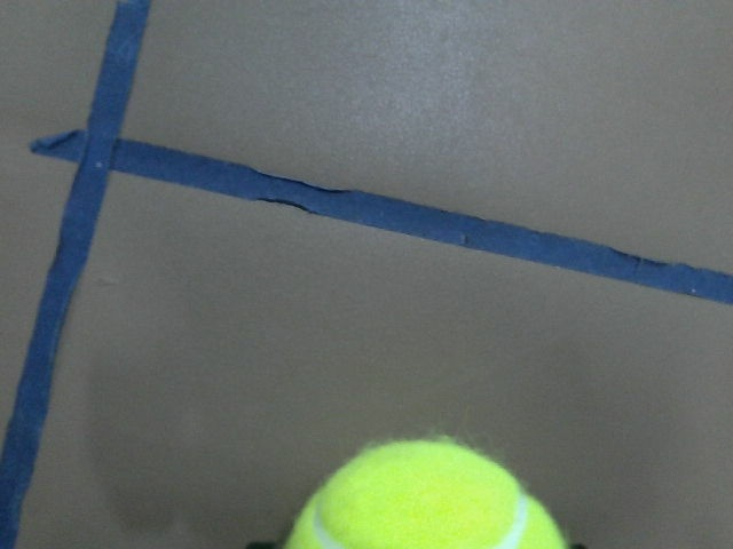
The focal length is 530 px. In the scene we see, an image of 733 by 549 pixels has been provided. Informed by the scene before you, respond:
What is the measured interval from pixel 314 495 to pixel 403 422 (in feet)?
0.11

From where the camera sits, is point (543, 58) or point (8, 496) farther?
point (543, 58)

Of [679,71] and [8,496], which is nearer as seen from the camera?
[8,496]

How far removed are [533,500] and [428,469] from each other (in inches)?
1.40

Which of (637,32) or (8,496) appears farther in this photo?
(637,32)

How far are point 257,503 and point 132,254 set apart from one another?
8.3 centimetres

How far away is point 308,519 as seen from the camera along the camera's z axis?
0.494 ft

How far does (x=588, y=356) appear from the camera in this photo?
0.551 feet

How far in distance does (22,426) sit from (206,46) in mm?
124

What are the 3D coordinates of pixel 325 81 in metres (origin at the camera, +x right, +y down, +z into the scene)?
(-0.013, -0.059, 0.164)

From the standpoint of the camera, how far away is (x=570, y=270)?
169 millimetres

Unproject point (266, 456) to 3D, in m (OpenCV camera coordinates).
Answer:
(-0.030, 0.055, 0.157)

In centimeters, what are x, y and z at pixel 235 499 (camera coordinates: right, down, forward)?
(-3.9, 6.7, 15.6)

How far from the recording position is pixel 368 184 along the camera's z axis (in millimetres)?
164

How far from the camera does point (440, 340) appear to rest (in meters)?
0.16

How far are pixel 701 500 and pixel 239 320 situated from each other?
15.7cm

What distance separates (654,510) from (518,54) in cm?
15.2

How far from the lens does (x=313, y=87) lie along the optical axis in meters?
0.16

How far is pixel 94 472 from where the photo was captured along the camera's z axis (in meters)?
0.15

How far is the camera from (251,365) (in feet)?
0.52

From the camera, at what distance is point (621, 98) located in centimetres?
17.3
